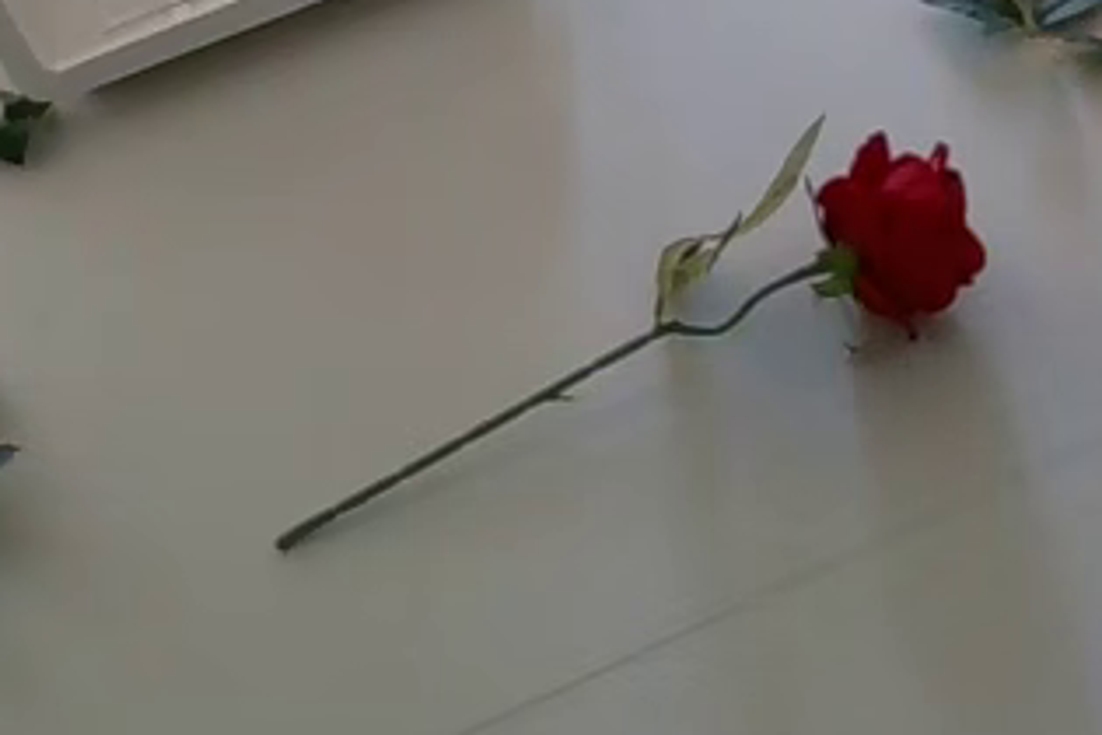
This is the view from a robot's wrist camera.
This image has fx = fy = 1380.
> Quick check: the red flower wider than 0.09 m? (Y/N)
N.
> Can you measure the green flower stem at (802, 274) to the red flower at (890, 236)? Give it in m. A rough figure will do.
0.06 m.
